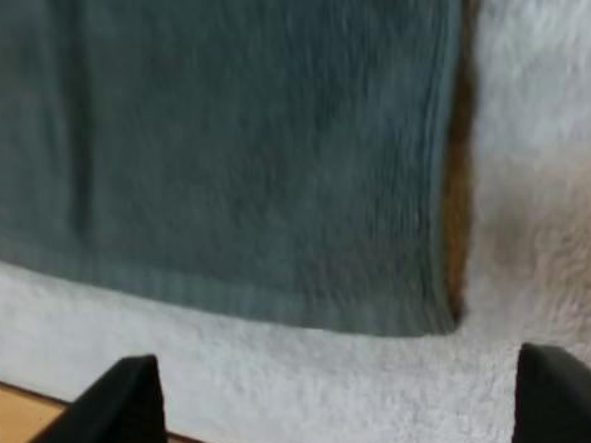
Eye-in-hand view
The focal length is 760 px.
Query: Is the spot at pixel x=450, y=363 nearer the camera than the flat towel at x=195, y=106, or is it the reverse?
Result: The spot at pixel x=450, y=363.
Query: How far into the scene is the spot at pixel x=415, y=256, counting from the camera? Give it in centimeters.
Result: It's 21.6 cm away.
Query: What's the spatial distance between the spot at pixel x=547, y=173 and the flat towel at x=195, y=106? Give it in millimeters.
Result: 115 mm or so.
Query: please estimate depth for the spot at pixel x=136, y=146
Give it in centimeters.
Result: I'd say 26.7 cm.
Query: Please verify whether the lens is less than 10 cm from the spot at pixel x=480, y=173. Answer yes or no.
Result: No.
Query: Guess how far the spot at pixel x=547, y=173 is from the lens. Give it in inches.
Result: The camera is 7.6 in from the spot at pixel x=547, y=173.
